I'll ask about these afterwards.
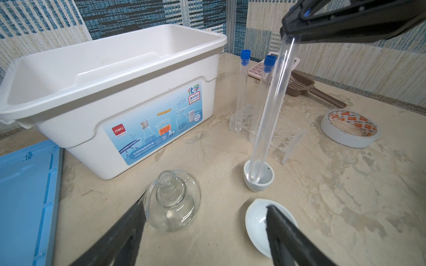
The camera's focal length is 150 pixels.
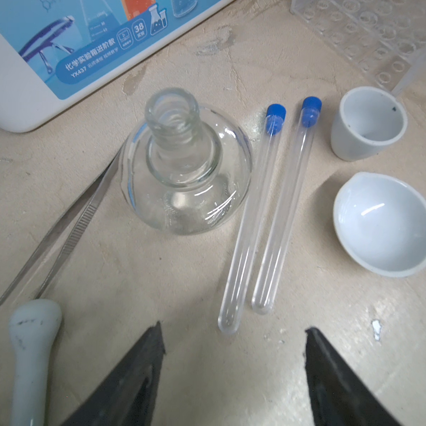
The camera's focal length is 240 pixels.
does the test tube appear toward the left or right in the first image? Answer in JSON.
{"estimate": "right"}
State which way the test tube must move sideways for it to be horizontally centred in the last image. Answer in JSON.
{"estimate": "left"}
